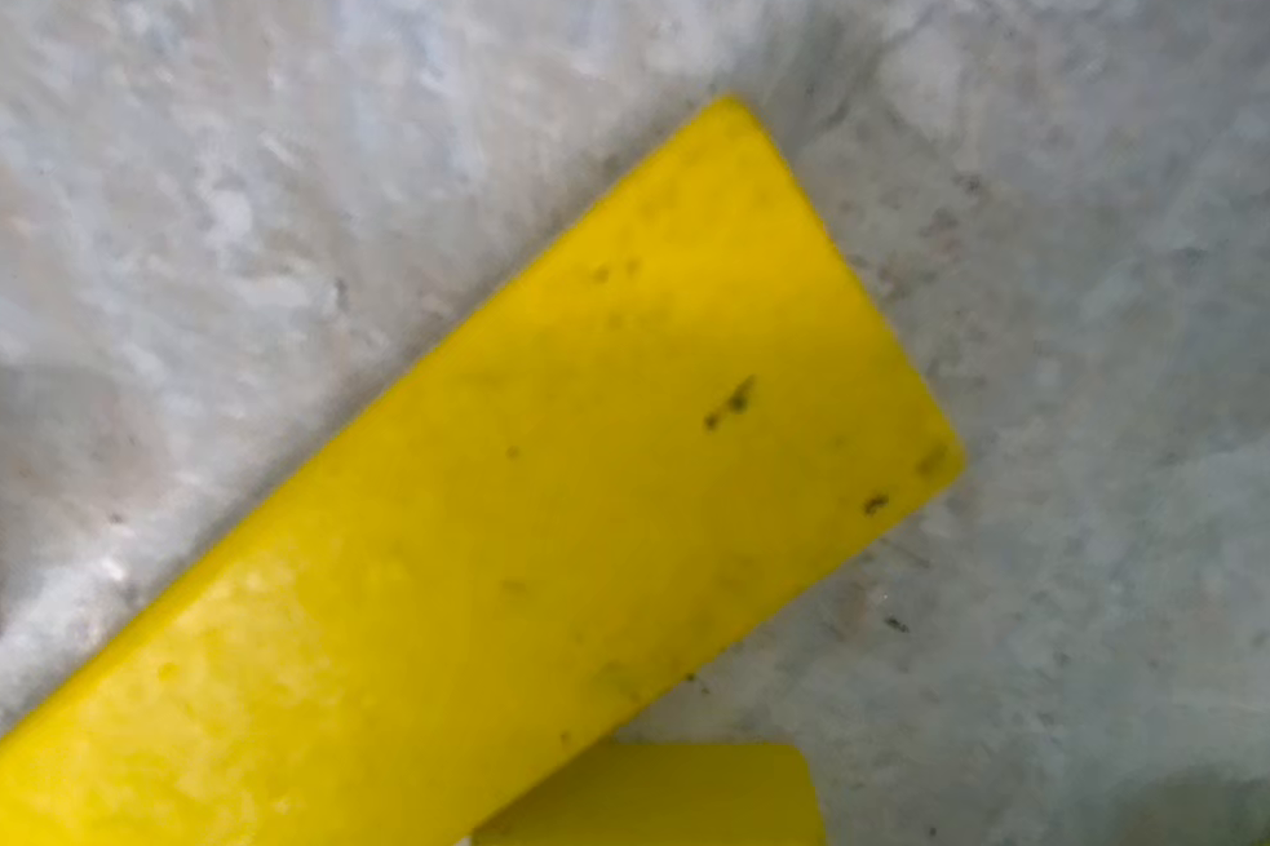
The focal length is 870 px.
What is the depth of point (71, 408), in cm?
7.3
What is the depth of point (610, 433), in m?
0.063
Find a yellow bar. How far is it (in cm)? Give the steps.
Pixel: (672, 428)
Edge pixels: (293, 475), (543, 778)
Size in the image = √((543 − 293)² + (778 − 475)²) = 393 px
Real size ≈ 2.9 cm
Distance from the camera = focal length × real size ÷ size in the image = 870 × 2.9 ÷ 393 = 6.4 cm
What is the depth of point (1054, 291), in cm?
7.3
